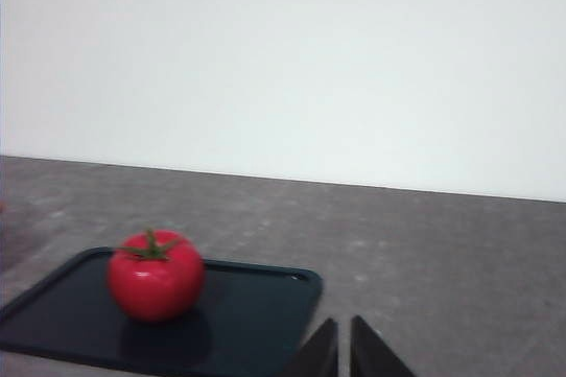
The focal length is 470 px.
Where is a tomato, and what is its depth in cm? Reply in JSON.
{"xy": [156, 268], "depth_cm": 38.8}
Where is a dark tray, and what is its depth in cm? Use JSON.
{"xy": [243, 328], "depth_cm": 41.2}
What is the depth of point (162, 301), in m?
0.390
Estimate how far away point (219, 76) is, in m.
0.720
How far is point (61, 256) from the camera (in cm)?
52.4
